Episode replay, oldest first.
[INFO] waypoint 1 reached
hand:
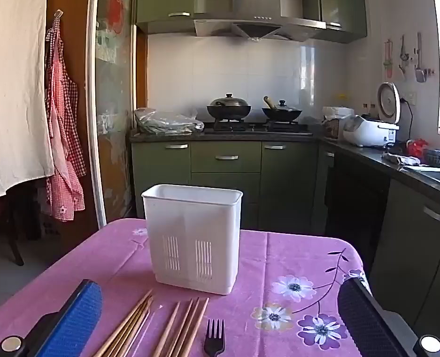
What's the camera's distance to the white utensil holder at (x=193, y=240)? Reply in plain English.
Looks like 41 cm.
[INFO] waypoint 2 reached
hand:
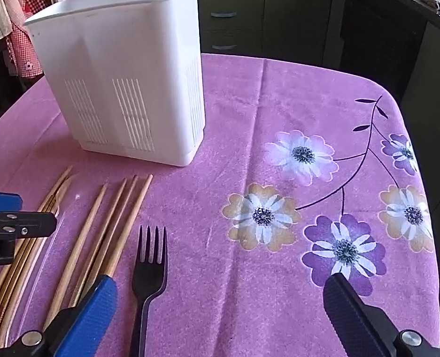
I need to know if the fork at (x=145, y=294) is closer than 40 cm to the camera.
Yes.
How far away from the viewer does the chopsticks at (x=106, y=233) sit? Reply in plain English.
22 cm, roughly.
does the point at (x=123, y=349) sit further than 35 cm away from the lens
No.
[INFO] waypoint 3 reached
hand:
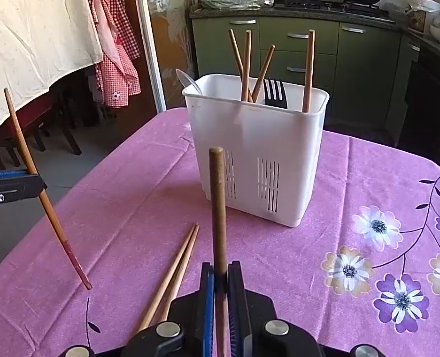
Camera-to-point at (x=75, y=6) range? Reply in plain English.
Its depth is about 98 cm.
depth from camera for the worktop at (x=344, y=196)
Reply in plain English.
Approximately 38 cm.
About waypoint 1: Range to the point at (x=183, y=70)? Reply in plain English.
The point at (x=183, y=70) sits about 228 cm away.
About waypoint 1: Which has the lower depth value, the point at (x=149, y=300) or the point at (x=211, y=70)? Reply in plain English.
It looks like the point at (x=149, y=300) is nearer.
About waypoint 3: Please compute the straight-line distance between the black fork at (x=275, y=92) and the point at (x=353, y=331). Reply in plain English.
About 26 cm.
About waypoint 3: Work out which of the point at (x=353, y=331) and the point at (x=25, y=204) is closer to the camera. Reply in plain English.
It's the point at (x=353, y=331).
